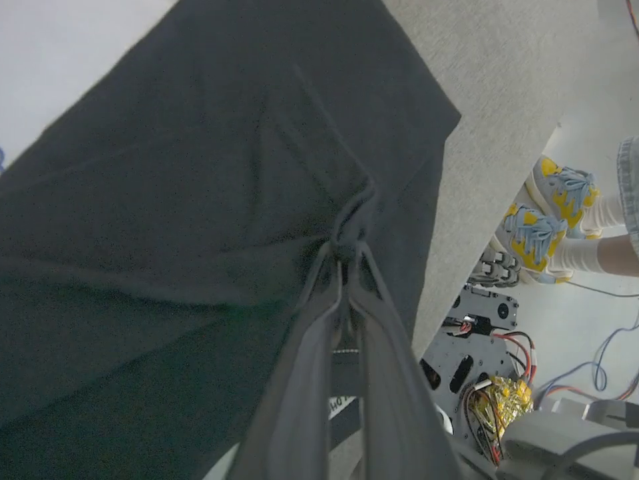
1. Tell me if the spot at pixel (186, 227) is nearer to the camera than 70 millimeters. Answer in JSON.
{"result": false}
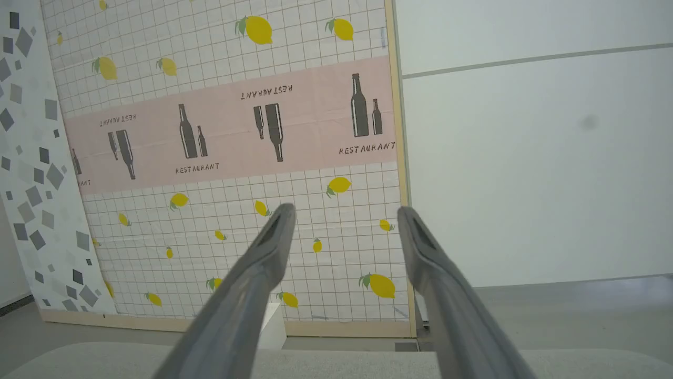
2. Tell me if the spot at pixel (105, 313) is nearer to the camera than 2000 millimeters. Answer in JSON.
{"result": true}
